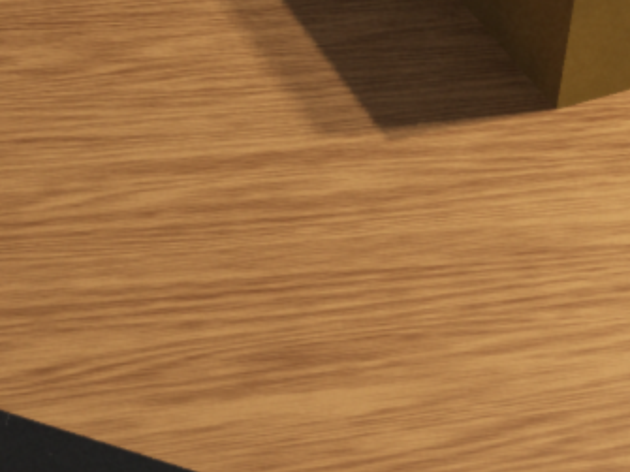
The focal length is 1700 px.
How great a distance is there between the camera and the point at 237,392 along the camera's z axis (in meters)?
0.619

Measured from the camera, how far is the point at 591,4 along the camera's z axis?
714 millimetres

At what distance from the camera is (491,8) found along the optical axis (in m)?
0.779

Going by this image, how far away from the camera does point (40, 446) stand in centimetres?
58.7

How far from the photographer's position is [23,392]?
2.021 feet
